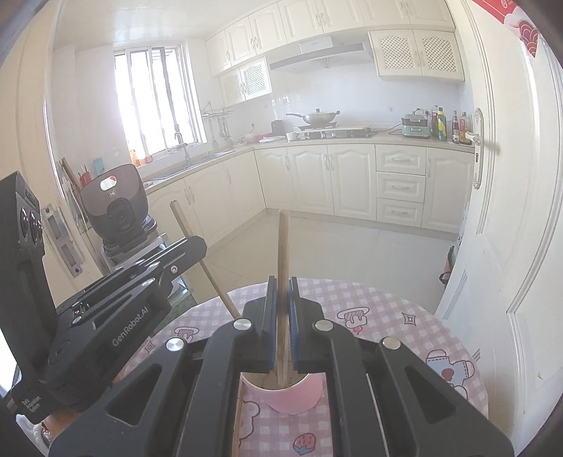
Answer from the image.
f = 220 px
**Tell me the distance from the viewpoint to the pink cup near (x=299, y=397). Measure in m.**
approximately 0.16m

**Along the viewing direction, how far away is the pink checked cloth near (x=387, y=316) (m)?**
approximately 0.29m

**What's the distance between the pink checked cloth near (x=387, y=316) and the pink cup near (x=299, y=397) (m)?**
approximately 0.20m

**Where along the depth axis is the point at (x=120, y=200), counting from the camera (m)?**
approximately 0.65m

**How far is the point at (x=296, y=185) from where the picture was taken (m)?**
approximately 2.05m

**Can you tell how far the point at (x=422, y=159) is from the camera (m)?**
approximately 1.27m

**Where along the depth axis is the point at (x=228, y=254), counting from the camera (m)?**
approximately 1.85m

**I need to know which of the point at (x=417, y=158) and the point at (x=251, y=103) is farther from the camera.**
the point at (x=251, y=103)

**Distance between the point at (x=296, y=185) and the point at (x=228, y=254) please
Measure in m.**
approximately 0.90m

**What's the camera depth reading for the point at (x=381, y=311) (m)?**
approximately 0.31m

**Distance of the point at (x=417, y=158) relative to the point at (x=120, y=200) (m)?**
approximately 1.76m

